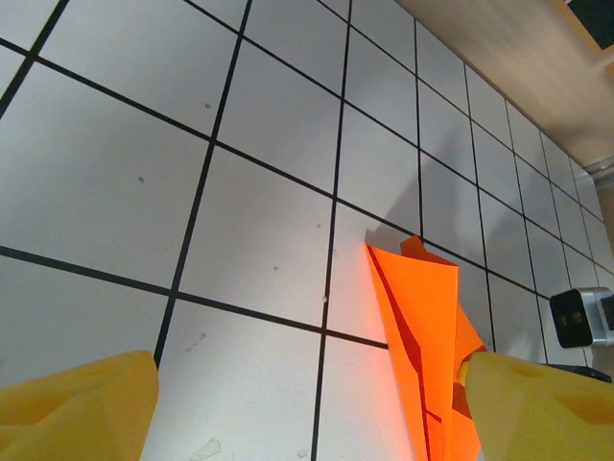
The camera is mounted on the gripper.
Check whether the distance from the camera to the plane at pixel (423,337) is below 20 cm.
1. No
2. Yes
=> 1
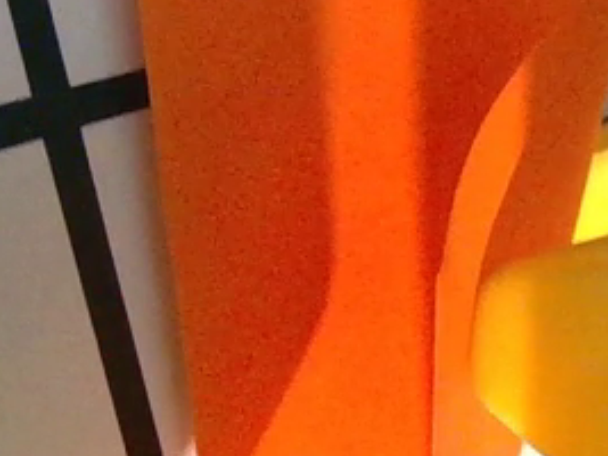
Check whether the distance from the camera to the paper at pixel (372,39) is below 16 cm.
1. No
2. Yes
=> 2
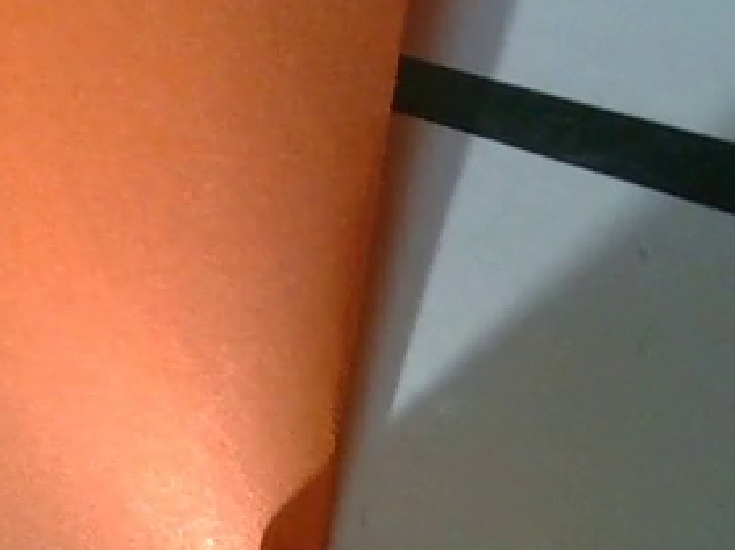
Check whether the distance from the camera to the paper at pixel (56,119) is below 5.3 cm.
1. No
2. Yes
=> 1
